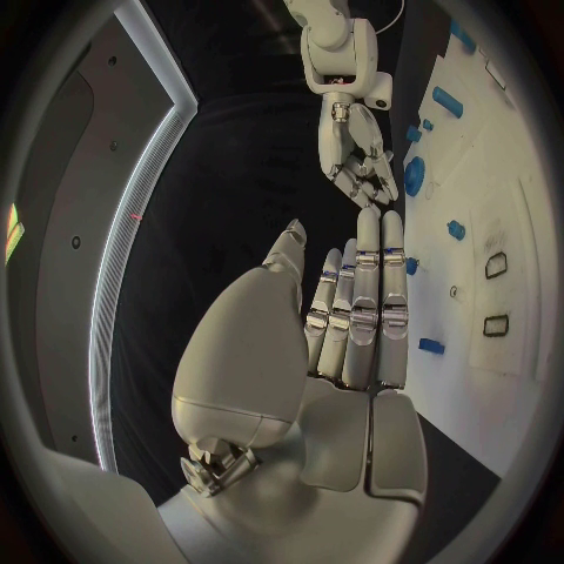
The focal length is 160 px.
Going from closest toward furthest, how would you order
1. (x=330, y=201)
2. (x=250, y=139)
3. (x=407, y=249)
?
(x=407, y=249) → (x=330, y=201) → (x=250, y=139)

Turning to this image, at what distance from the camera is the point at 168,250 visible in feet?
2.550

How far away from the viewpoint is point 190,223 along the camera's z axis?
76.7 cm

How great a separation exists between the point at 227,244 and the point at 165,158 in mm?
1049

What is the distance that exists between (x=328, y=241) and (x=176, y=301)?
76.0 centimetres

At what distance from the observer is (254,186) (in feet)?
2.347

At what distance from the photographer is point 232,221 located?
27.92 inches

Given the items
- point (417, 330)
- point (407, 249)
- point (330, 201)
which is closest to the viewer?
point (417, 330)

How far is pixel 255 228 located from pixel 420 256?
1.998 ft

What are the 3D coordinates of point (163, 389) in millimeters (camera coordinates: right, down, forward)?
(-670, 473, 658)

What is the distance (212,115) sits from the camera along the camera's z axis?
943mm

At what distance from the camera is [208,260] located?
2.311 ft

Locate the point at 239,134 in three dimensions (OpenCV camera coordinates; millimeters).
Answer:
(-287, -737, 812)

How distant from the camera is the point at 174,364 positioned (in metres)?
0.664

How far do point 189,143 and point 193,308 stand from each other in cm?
103.5

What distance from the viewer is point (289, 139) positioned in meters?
0.724

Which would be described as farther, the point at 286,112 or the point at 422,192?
the point at 286,112

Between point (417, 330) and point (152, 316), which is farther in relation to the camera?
point (152, 316)

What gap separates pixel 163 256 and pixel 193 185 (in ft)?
1.278

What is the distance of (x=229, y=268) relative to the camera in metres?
0.674

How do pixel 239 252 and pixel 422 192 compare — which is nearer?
pixel 422 192

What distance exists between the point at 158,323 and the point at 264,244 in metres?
0.705

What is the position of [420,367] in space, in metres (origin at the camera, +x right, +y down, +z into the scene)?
(0.163, 0.082, 0.142)
